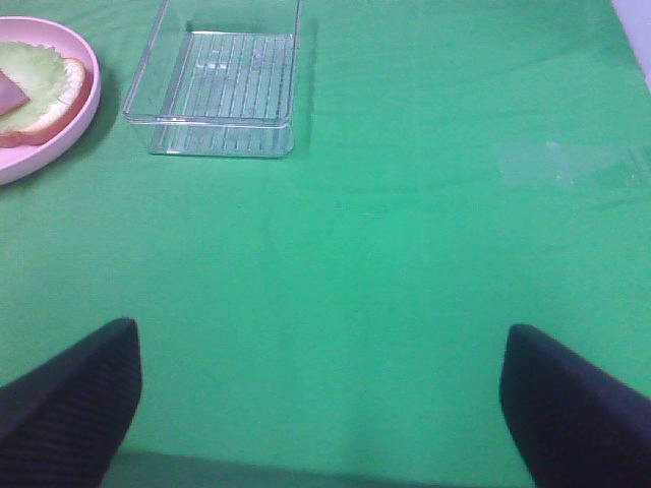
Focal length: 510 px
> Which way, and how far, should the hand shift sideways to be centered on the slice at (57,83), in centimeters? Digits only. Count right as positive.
-22.4
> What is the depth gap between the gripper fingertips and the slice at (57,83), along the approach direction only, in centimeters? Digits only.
36.2
